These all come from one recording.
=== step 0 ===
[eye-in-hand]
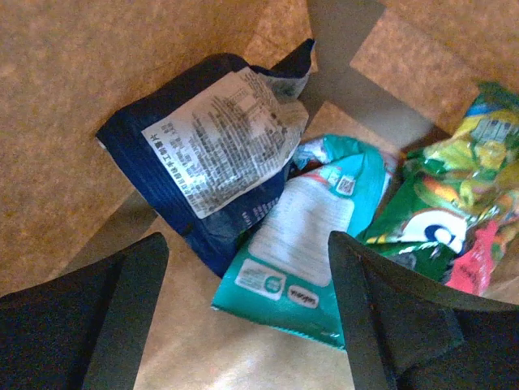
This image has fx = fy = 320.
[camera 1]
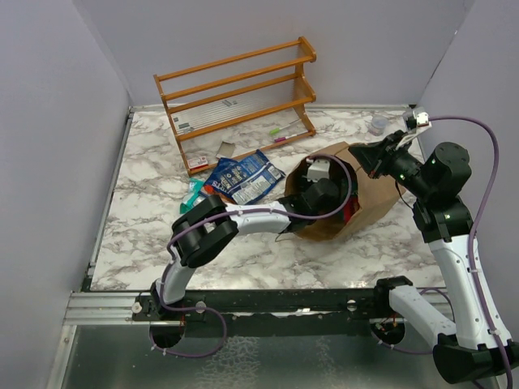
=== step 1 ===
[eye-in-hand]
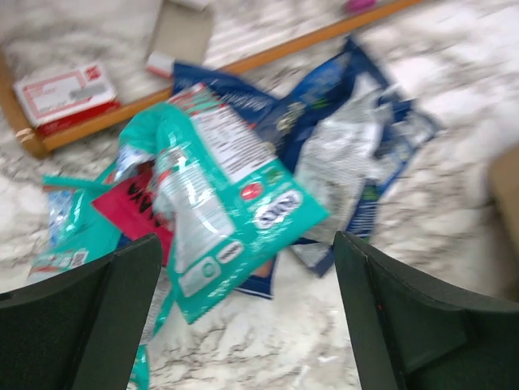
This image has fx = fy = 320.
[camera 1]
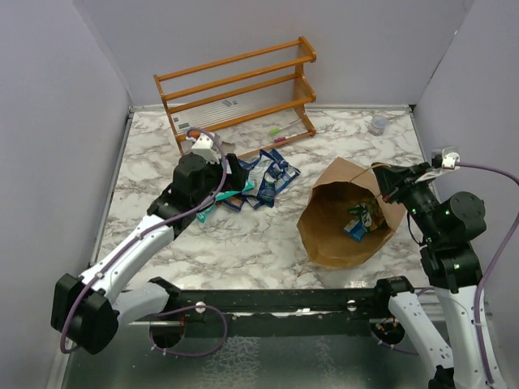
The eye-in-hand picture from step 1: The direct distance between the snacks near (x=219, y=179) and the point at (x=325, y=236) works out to ten centimetres.
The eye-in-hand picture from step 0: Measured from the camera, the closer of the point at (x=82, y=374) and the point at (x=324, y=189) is the point at (x=82, y=374).
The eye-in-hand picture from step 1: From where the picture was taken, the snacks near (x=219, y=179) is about twenty-three centimetres away.
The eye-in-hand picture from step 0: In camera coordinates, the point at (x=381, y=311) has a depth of nine centimetres.
